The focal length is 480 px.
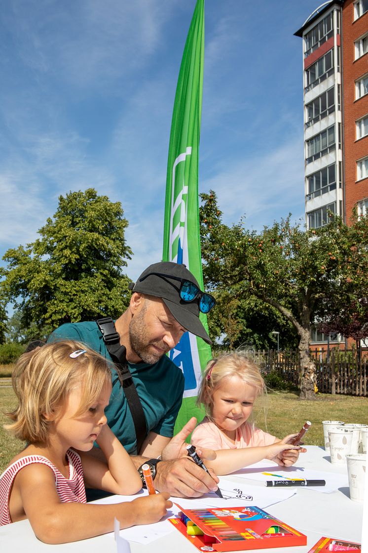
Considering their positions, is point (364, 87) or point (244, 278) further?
point (364, 87)

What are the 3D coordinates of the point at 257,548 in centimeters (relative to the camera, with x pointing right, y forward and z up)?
(21, 137, -78)

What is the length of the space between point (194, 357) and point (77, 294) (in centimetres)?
2489

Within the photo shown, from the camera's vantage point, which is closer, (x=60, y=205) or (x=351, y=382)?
(x=351, y=382)

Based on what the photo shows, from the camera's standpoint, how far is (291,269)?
15.4m

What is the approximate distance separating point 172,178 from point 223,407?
256 cm

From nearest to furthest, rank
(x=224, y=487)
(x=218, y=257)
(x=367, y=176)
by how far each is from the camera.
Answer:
(x=224, y=487)
(x=218, y=257)
(x=367, y=176)

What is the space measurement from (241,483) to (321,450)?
124 centimetres

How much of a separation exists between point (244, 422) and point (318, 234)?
12767 millimetres

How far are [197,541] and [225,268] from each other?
13894mm

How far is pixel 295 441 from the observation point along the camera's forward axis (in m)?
2.62

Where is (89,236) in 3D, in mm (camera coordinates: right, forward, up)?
(-5728, 28812, 2410)

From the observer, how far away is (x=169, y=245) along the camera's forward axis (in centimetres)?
461

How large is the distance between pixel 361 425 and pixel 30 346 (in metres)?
2.06

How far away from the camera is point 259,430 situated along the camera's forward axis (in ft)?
10.7

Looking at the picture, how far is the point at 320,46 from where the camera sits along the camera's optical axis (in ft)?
102

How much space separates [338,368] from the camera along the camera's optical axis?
1794 centimetres

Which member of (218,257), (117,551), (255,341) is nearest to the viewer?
(117,551)

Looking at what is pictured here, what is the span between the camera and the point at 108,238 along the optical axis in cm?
3033

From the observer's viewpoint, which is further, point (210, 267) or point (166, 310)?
point (210, 267)

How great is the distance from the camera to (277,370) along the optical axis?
66.6 feet

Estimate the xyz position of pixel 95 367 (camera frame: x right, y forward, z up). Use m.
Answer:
(-0.35, 1.89, -0.36)

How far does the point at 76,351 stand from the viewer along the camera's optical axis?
6.43ft
